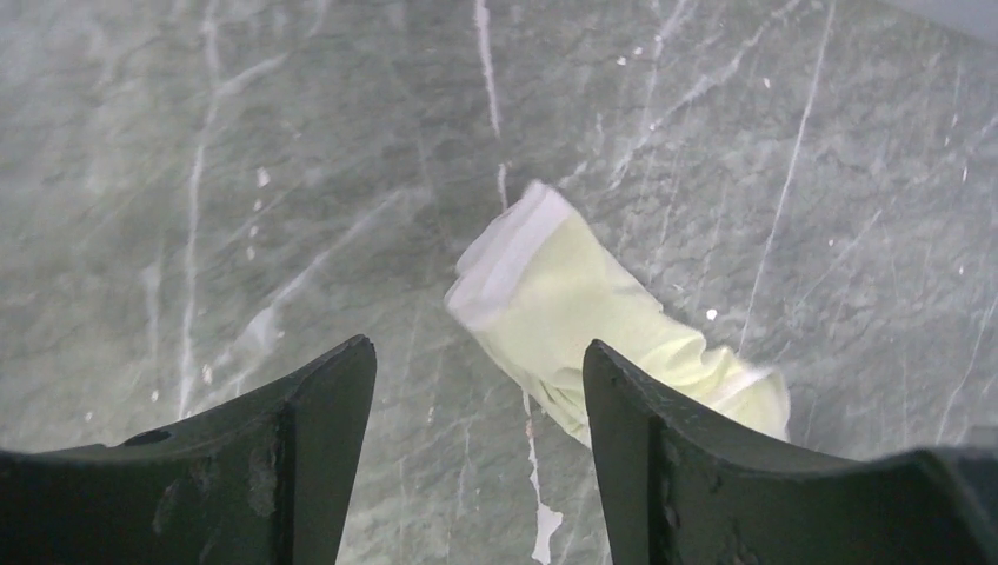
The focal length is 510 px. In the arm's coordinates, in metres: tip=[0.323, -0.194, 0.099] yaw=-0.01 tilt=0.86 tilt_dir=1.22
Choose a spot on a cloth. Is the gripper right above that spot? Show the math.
Cloth: at (545, 294)
Where the gripper would land: (415, 306)
Gap right in the picture ≈ 0.059 m
Gap up in the picture ≈ 0.005 m
Picture right, in the arm's axes = (cos(yaw), sin(yaw)) = (cos(-0.01), sin(-0.01)) = (1.000, -0.010)
Picture up, in the arm's axes = (-sin(yaw), cos(yaw)) = (0.010, 1.000)
Move = gap right × picture right + gap up × picture up = 0.059 × (1.000, -0.010) + 0.005 × (0.010, 1.000) = (0.059, 0.004) m
New position = tip + move = (0.323, -0.194) + (0.059, 0.004) = (0.382, -0.190) m
Distance to move = √(0.059² + 0.004²) = 0.059 m
Lined up (within 0.02 m)? 0.059 ≥ 0.02, so no
